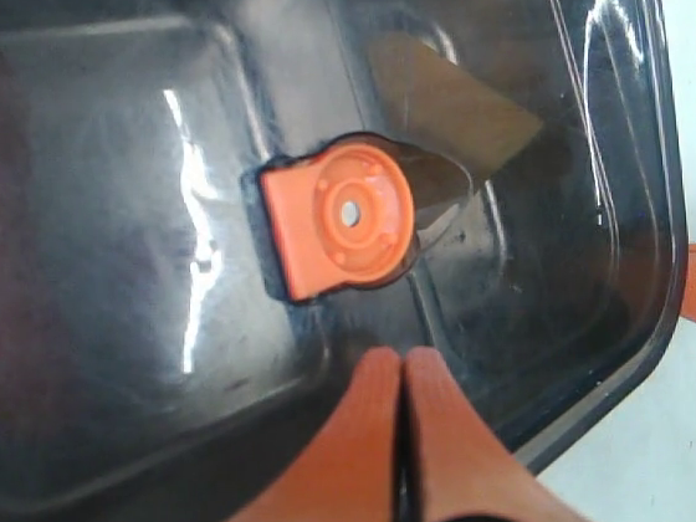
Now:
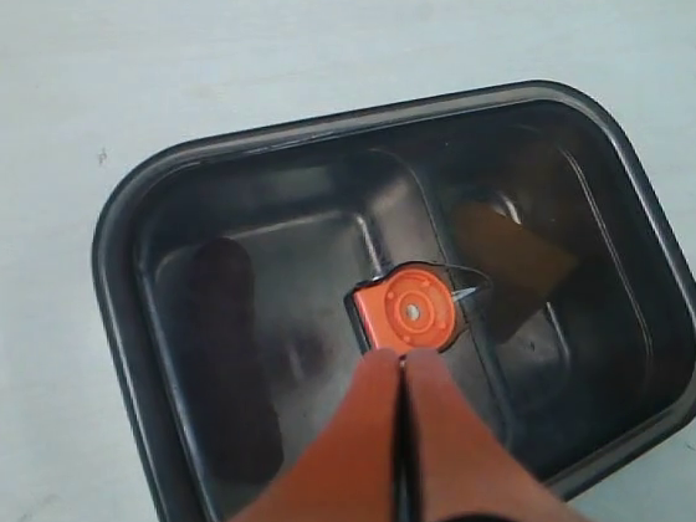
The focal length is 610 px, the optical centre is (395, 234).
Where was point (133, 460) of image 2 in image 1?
out of view
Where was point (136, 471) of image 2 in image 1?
out of view
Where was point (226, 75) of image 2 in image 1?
out of view
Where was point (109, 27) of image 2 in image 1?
out of view
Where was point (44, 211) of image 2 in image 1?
out of view
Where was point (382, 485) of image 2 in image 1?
on the gripper
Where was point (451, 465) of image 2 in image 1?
on the gripper
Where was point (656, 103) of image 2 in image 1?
out of view
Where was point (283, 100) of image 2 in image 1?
out of view
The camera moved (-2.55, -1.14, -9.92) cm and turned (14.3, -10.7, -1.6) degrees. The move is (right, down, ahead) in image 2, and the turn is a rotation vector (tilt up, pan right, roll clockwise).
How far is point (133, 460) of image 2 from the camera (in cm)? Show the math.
Match in image 1: out of view, so can't triangulate
Estimated depth ≈ 22.8 cm
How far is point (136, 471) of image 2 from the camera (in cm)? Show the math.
Match in image 1: out of view, so can't triangulate
Estimated depth ≈ 22.7 cm
